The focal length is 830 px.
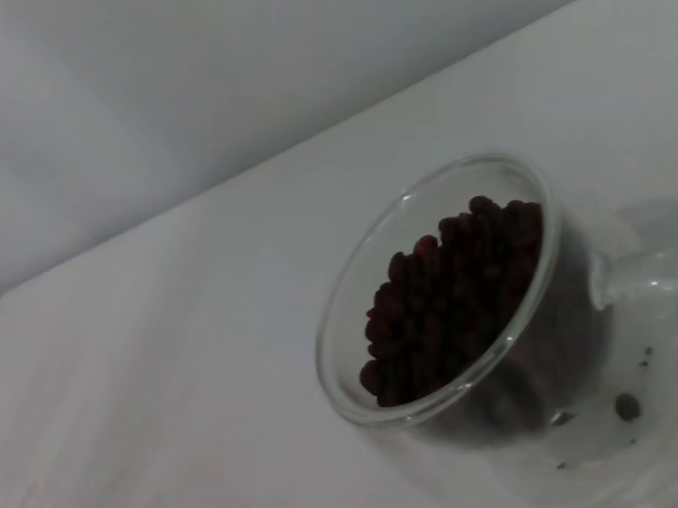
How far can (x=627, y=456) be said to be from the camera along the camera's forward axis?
23.7cm

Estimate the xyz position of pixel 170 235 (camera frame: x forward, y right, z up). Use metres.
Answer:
(0.599, -0.119, 0.013)

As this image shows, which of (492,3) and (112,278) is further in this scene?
(112,278)

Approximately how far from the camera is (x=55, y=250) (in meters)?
0.745

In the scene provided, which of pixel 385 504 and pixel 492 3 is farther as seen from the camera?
pixel 492 3

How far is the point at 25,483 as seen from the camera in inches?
21.82

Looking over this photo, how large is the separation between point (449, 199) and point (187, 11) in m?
0.276

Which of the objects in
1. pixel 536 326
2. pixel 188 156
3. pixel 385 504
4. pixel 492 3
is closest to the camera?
pixel 536 326

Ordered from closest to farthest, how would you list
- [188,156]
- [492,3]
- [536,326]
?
1. [536,326]
2. [492,3]
3. [188,156]

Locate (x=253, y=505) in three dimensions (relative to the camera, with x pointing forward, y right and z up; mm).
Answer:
(360, -36, -107)

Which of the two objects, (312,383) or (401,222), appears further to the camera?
(312,383)

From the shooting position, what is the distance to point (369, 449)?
324mm

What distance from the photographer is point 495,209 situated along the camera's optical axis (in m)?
0.242

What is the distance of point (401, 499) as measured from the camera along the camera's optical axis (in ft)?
0.976

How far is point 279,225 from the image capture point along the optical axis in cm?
48.3

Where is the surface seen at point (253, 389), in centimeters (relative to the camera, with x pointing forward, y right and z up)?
(40.9, -4.1, -6.6)

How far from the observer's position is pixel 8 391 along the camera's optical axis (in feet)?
2.231

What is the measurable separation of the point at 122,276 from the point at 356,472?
0.354 meters

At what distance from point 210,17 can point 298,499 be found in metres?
0.272

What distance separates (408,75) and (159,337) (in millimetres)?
220

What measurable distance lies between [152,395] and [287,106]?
0.191m

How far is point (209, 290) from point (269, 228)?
55 millimetres

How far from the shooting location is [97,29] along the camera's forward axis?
0.501 m
